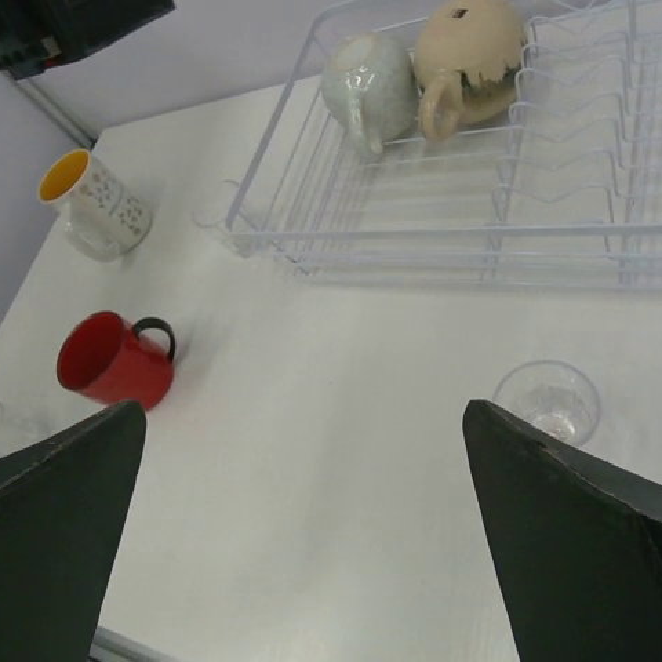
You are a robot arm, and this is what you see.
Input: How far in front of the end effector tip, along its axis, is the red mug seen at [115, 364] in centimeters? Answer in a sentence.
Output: Depth-wise, along the approach, the red mug seen at [115, 364] lies in front of the fingers by 23.2 cm.
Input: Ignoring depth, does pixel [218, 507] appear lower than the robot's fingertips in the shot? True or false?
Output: True.
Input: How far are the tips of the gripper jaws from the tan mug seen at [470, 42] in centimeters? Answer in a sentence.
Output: The Euclidean distance from the gripper fingertips to the tan mug seen at [470, 42] is 44.4 cm.
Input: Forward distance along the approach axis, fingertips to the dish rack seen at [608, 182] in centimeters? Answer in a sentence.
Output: The forward offset of the dish rack from the gripper's fingertips along the gripper's axis is 31.9 cm.
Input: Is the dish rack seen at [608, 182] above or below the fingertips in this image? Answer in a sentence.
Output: The dish rack seen at [608, 182] appears above the fingertips in the image.
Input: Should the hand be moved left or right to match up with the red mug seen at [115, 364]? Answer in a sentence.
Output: To grasp the red mug seen at [115, 364], the jaws have to slide left.
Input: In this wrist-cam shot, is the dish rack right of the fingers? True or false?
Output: True
